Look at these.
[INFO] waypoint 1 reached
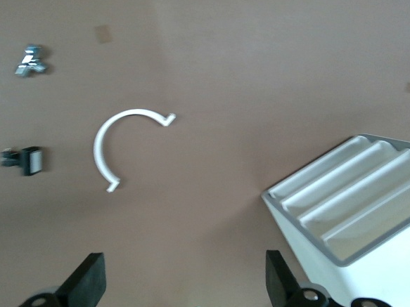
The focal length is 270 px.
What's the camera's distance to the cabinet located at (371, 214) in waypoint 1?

0.420 m.

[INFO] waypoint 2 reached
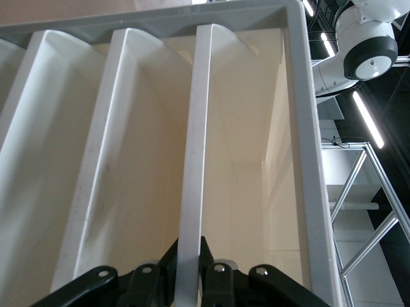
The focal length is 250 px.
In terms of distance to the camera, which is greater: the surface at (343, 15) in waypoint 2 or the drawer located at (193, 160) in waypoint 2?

The surface at (343, 15) in waypoint 2.

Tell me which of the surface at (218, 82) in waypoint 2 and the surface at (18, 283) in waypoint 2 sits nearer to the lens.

The surface at (18, 283) in waypoint 2.

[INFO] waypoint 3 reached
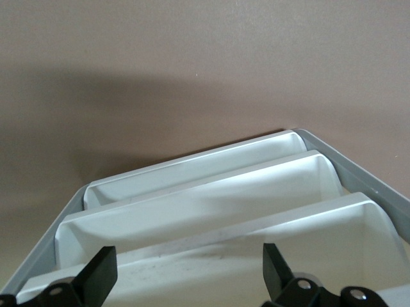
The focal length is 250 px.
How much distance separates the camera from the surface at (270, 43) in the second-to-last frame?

0.202 m.

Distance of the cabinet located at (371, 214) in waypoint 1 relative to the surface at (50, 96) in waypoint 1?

0.585 m.

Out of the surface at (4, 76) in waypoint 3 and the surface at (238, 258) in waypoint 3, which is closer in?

The surface at (238, 258) in waypoint 3.

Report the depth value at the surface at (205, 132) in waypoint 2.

0.155 m.

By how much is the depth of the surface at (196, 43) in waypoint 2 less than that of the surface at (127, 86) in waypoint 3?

0.086 m.

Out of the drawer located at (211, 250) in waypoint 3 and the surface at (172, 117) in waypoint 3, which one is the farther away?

The surface at (172, 117) in waypoint 3.

